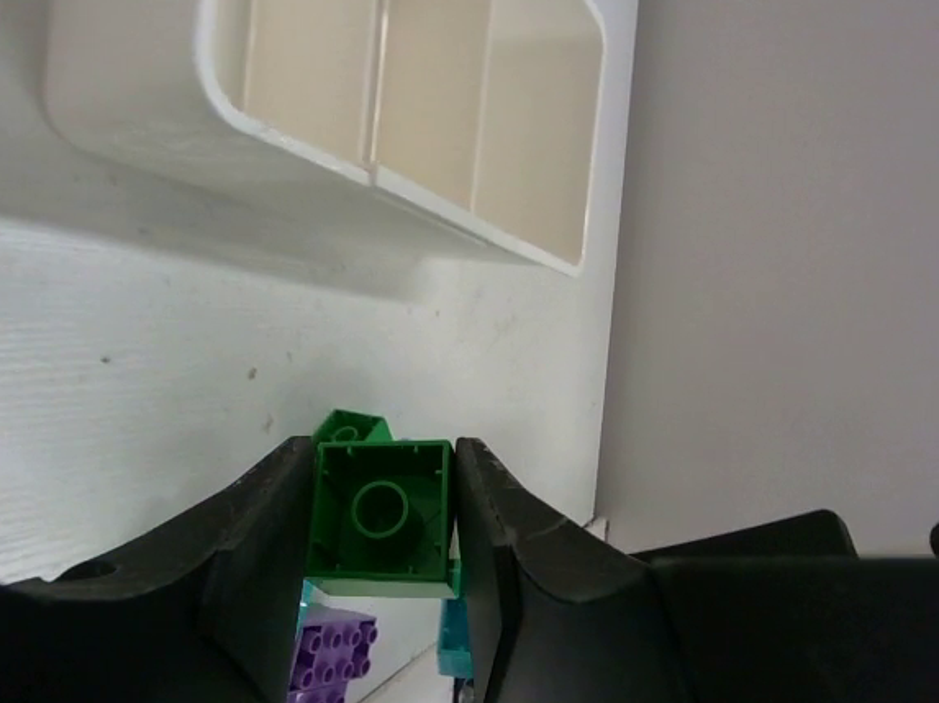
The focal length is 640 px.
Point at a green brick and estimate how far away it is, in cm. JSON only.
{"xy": [384, 517], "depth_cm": 14.9}
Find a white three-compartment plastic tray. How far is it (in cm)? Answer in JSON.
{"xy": [417, 112], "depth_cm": 31.1}
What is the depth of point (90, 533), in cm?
22.8
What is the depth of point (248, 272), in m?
0.28
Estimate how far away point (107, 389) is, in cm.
22.8
